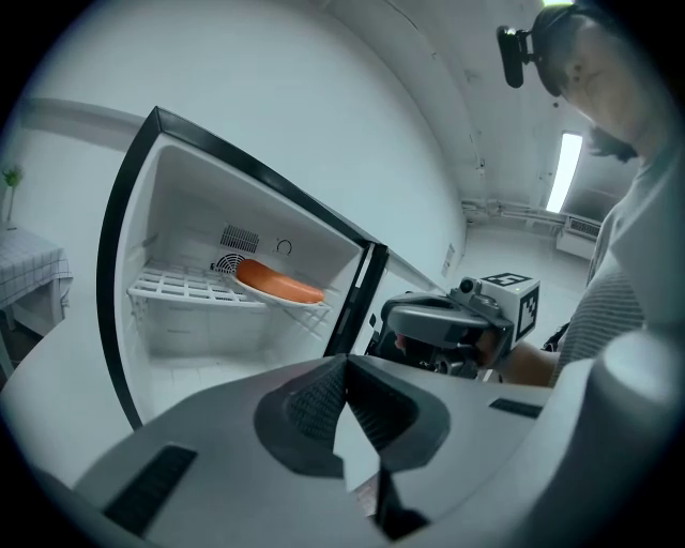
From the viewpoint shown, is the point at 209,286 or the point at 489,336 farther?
the point at 209,286

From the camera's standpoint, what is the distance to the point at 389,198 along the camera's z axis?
116.8cm

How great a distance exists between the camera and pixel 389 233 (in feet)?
4.106

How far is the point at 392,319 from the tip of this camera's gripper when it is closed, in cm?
4.9

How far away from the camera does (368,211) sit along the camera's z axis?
3.499ft

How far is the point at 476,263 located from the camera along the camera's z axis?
2685 millimetres

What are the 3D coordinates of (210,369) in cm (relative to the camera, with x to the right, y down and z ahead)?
(-33.5, 23.6, 30.2)

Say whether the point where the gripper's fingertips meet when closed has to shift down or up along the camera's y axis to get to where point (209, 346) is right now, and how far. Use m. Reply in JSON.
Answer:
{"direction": "down", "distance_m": 0.135}

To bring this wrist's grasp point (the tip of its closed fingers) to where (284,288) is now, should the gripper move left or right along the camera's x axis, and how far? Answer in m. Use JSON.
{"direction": "left", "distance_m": 0.115}

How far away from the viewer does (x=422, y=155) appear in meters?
1.365

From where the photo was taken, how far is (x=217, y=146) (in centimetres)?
11.2

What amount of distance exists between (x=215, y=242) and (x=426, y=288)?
239.0 centimetres

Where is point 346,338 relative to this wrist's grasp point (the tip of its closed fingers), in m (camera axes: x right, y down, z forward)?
(-0.003, 0.099, 0.265)

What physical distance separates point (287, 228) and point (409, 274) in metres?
1.609

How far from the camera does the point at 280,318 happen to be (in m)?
0.476

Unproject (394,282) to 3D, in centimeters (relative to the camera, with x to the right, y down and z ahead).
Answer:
(50.3, 6.2, 157.8)

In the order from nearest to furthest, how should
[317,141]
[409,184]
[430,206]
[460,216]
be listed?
1. [317,141]
2. [409,184]
3. [430,206]
4. [460,216]

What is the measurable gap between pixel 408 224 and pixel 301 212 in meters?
1.404

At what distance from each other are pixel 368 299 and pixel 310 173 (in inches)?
29.25

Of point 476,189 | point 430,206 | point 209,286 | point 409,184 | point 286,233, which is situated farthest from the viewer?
point 476,189

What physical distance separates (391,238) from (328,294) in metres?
1.046

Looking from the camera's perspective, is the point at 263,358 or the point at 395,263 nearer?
the point at 263,358

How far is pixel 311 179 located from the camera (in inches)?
30.40

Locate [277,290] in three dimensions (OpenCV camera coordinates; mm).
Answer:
(-117, 26, 273)

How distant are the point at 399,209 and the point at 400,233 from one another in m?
0.213

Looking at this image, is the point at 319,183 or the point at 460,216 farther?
the point at 460,216

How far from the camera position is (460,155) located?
1612 mm
